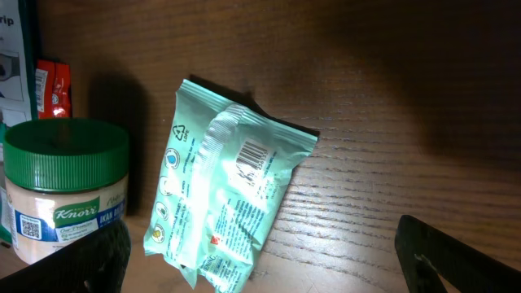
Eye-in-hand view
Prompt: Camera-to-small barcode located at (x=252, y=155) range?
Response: 140 mm

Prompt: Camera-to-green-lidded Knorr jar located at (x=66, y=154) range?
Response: 146 mm

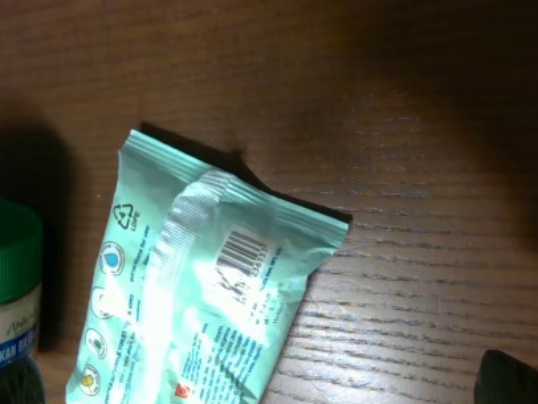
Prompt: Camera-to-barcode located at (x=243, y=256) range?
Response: 139 mm

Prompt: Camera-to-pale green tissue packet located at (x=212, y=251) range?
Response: 141 mm

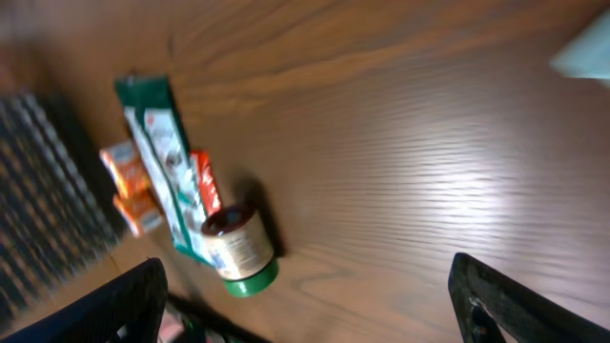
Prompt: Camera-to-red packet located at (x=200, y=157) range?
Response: 378 mm

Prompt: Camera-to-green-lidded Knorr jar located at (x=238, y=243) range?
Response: 324 mm

